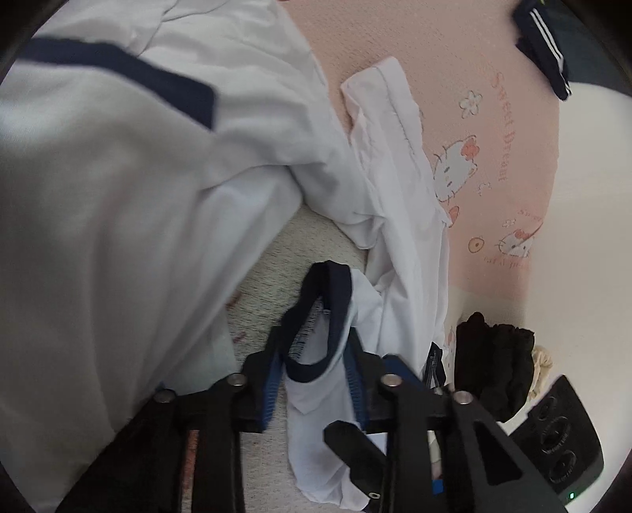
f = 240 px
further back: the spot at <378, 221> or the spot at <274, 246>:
the spot at <378, 221>
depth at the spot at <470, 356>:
514 mm
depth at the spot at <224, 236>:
75 mm
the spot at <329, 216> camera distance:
153 mm
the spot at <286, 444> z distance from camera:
115 mm
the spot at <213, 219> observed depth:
70 mm
